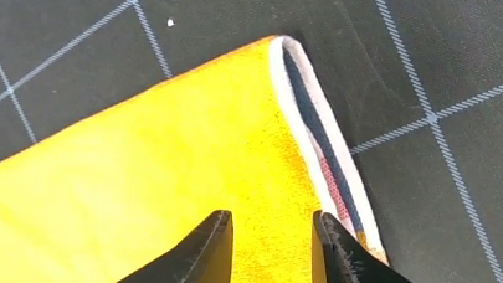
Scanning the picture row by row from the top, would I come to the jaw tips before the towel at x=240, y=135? no
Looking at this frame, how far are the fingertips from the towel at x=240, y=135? roughly 64 millimetres
